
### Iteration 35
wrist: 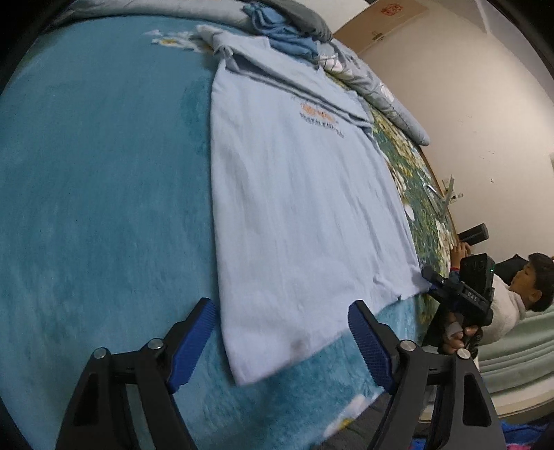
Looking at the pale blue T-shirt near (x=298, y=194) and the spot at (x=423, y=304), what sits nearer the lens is the pale blue T-shirt near (x=298, y=194).
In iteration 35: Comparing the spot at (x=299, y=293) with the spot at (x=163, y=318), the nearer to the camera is the spot at (x=163, y=318).

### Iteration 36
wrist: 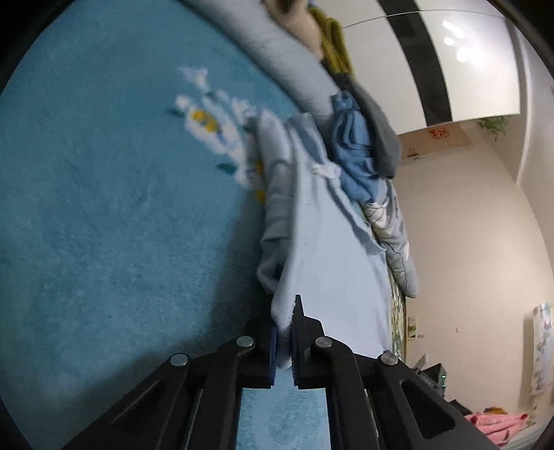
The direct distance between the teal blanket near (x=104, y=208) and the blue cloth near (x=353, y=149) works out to 33.6 centimeters.
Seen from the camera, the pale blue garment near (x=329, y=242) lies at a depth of 20.2 centimeters.
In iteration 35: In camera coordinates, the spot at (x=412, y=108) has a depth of 164.9 centimeters.
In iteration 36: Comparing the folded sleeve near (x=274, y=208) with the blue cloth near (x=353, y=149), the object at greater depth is the blue cloth.
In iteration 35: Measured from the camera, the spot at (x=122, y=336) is 8.3 centimeters away.
